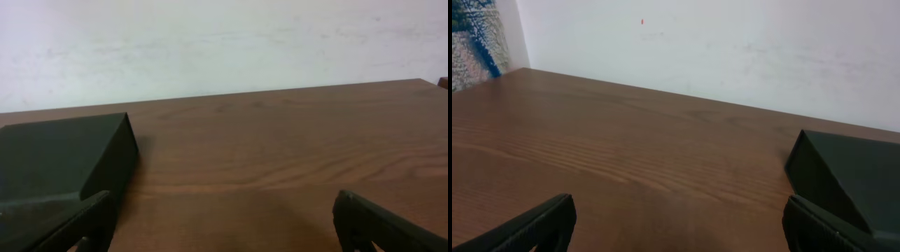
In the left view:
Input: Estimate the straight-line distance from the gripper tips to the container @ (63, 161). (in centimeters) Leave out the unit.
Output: 26.0
